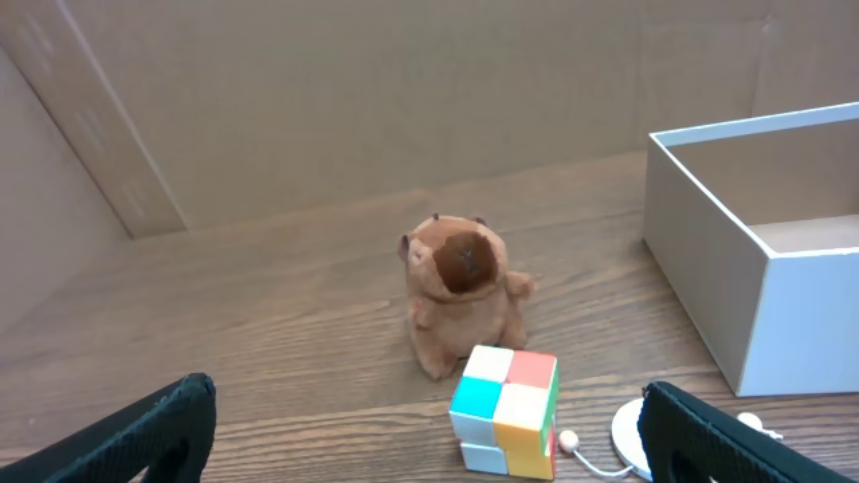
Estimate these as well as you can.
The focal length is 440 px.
Direction to move the gripper sideways, away from the multicolour cube near column 505, row 397: left.
The correct sideways move for the gripper to line up with the brown plush animal is to the right.
Vertical direction of the brown plush animal from the multicolour cube near column 505, row 397 in the frame: up
